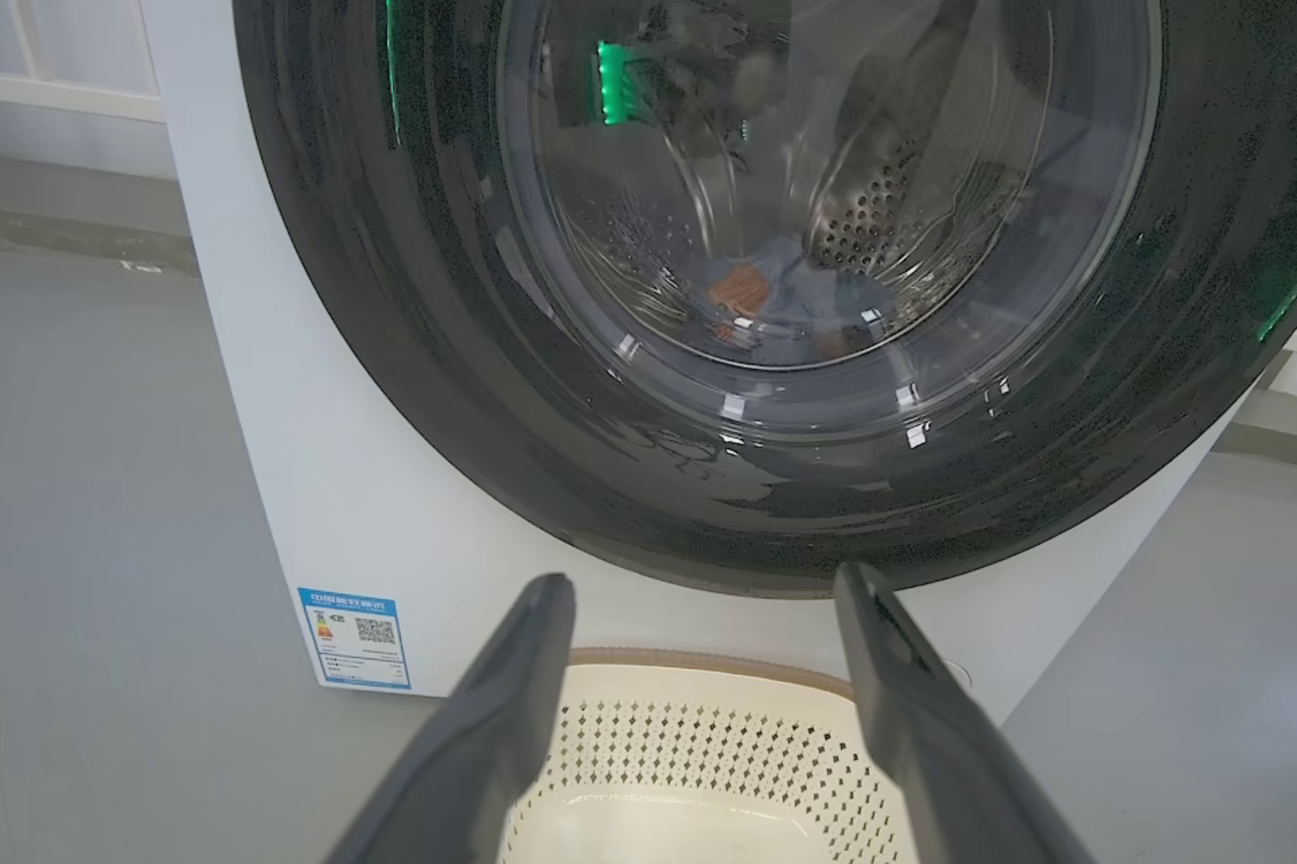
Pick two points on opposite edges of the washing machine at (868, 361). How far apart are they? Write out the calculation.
Real size ≈ 54.1 cm
Edges: (225, 361), (1269, 361)
Apparent size = 1269 - 225 = 1044 px
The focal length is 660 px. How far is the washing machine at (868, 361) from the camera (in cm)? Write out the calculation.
Depth = focal length · real size / apparent size = 660 · 54.1 / 1044 = 34.2 cm
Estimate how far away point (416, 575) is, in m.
0.44
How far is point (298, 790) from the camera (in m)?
0.47
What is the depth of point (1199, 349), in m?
0.32
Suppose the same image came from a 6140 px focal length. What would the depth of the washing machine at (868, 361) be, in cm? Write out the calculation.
Depth = focal length · real size / apparent size = 6140 · 54.1 / 1044 = 318.2 cm
